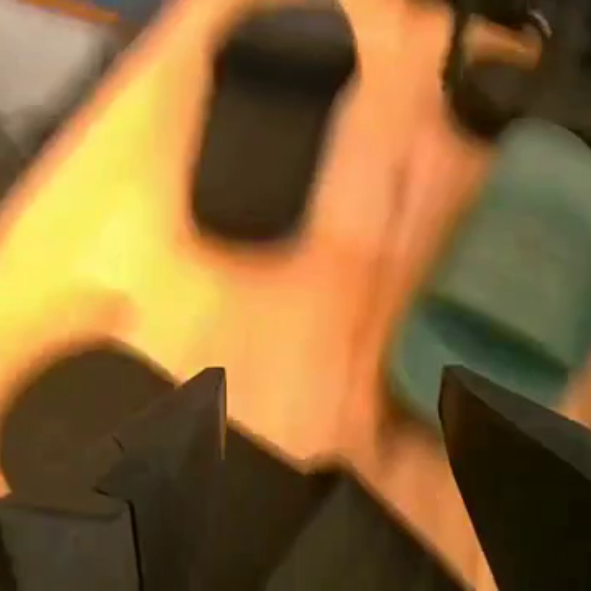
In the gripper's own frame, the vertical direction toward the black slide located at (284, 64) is up.
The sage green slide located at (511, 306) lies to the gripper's right.
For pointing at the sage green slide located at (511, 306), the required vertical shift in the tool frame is down.
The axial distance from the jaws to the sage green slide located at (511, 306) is 17 cm.
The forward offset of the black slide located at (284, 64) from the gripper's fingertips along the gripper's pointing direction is 35 cm.
